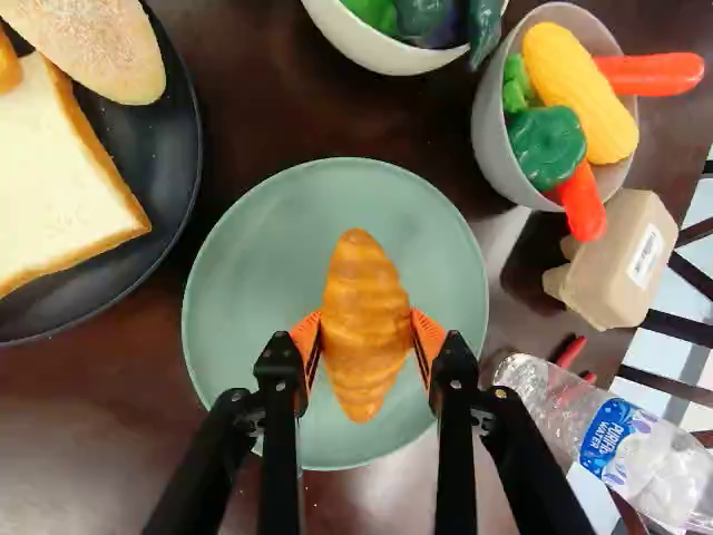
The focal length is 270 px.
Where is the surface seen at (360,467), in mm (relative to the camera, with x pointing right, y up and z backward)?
(-7, -181, -253)

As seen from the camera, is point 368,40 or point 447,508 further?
point 368,40

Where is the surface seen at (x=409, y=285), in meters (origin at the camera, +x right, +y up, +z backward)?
(0.038, -0.007, -0.244)

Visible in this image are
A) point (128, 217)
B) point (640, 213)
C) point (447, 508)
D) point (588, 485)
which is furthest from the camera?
point (588, 485)

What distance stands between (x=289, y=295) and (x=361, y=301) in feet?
0.252

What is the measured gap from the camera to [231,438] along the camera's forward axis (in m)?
0.108

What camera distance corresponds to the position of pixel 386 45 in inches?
6.41

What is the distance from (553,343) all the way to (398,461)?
22.8cm

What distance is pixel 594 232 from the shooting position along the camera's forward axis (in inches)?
7.22

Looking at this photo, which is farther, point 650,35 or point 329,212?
point 650,35

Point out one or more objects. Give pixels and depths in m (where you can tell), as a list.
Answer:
- carton (624, 262): 0.247 m
- golden-brown croissant (364, 323): 0.162 m
- green plate (240, 269): 0.194 m
- water bottle (602, 428)
- black plate (168, 213): 0.180 m

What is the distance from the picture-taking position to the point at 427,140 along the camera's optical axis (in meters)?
0.248

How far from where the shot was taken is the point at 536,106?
215mm

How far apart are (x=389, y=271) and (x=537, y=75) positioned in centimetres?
19.5

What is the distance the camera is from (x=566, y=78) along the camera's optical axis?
19.6 centimetres

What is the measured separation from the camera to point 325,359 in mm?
177

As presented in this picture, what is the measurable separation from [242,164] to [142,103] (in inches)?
2.54

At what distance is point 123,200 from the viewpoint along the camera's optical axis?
6.30 inches
